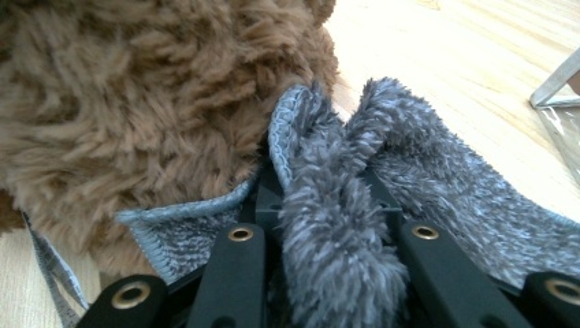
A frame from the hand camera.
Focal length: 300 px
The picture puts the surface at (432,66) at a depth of 26 cm.
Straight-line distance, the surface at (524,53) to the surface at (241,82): 28 cm.
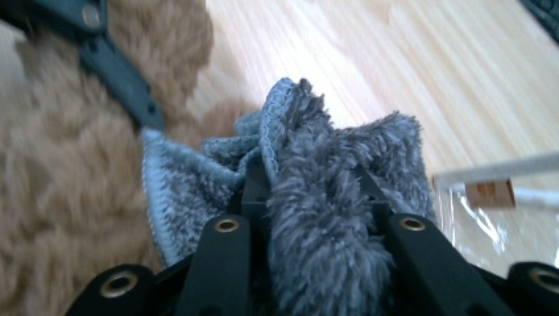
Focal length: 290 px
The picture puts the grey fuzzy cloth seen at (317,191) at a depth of 8 cm.
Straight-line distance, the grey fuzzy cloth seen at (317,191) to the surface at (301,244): 2 cm.
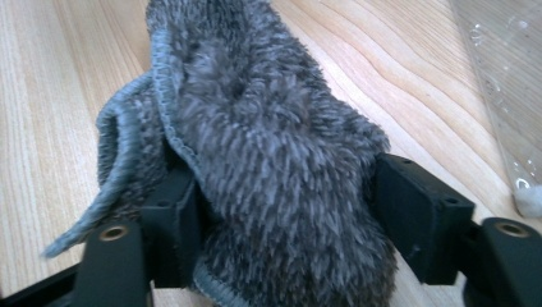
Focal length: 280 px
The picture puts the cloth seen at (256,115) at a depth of 8 cm.
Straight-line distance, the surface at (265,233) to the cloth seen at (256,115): 3 cm.
